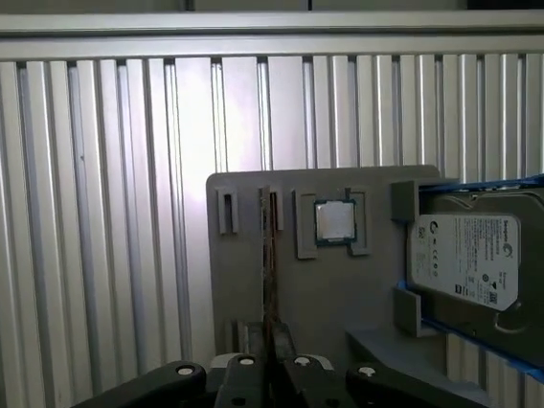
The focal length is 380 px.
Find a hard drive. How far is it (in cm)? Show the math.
Position in the image: (474, 237)
Endpoints: (475, 187), (475, 339)
Span in the image = 339 - 187 = 152 px
Physical span ~ 10.0 cm
Distance from the camera = focal length * physical span / span in the image = 380 * 10.0 / 152 = 25.0 cm
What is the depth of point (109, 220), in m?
0.32
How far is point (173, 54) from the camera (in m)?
0.31
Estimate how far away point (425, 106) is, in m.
0.33
